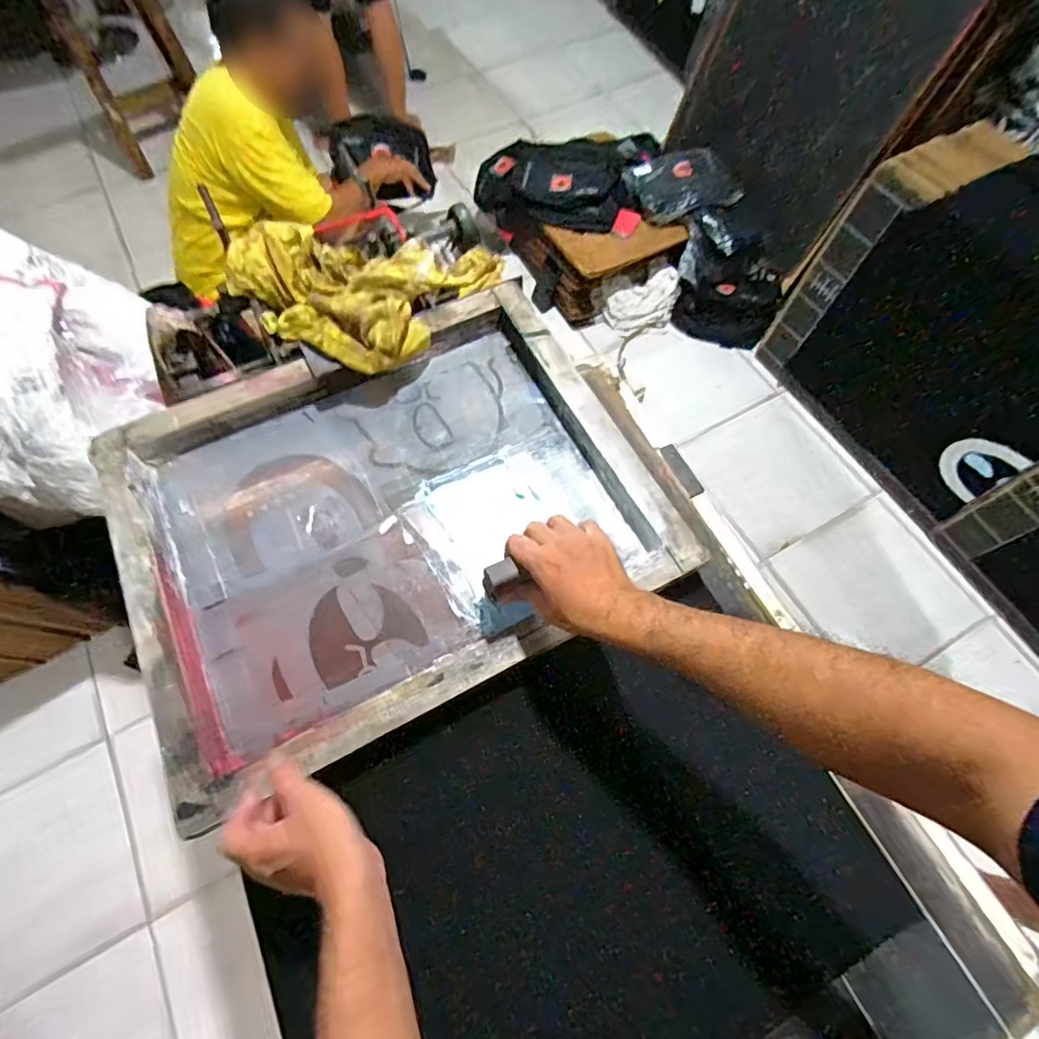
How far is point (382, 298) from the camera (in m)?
0.730
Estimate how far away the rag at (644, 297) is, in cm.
173.2
